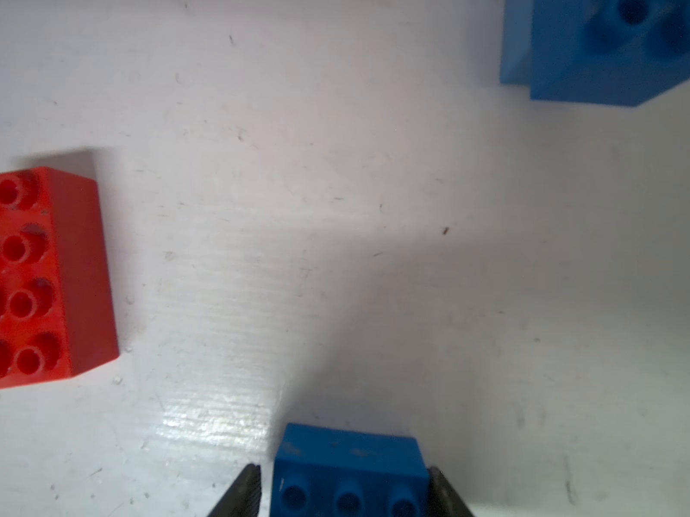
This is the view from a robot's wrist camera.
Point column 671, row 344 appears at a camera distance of 100 mm.
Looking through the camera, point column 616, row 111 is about 90 mm away.
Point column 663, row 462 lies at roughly 107 mm from the camera.
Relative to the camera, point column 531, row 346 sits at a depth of 102 mm.
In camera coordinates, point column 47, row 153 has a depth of 96 mm.
